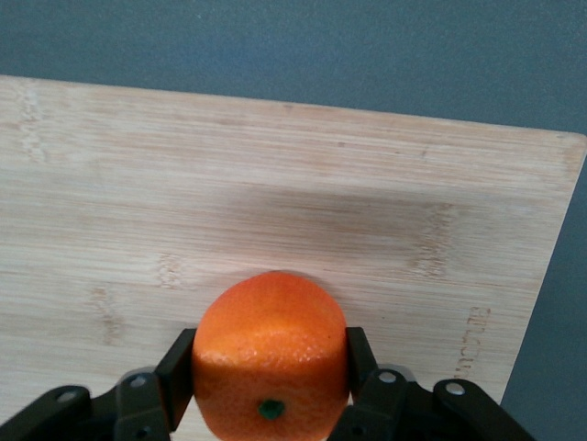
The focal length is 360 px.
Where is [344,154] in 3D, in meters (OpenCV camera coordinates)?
(0.021, -0.030, 0.153)

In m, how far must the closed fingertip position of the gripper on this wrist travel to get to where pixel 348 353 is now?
0.039

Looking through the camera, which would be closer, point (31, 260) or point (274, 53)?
point (274, 53)

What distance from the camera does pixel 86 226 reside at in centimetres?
16.7

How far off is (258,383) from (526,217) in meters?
0.136

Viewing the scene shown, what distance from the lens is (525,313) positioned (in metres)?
0.174

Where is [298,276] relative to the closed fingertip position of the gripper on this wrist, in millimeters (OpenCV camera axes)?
(11, -38, 4)

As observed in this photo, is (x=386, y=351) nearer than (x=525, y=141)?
No

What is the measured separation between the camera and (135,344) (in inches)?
7.37

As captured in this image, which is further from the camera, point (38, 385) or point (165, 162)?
point (38, 385)

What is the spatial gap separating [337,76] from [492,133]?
0.070 meters

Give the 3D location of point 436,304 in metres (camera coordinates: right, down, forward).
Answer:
(0.069, 0.039, 0.174)

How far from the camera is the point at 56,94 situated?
0.148m

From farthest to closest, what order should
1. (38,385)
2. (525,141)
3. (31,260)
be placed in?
(38,385), (31,260), (525,141)

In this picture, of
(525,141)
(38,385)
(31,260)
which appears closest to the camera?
(525,141)

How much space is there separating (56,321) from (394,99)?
0.201 m

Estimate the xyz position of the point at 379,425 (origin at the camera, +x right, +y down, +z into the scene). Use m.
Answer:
(0.020, 0.048, 0.084)

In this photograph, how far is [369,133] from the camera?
15.0 cm

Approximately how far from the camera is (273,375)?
0.415 ft

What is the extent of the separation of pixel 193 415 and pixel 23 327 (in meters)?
0.102

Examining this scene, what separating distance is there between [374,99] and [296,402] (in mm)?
129

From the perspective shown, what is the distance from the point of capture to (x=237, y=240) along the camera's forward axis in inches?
6.55

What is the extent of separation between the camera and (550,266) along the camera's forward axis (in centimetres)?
18.0

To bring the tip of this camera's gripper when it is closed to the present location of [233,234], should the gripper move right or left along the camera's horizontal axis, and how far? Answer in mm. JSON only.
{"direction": "left", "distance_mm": 19}

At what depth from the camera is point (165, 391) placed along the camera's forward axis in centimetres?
11.9

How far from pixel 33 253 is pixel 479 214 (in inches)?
8.34

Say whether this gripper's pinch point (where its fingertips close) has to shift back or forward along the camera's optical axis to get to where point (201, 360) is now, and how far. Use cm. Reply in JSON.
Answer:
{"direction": "back", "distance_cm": 3.2}
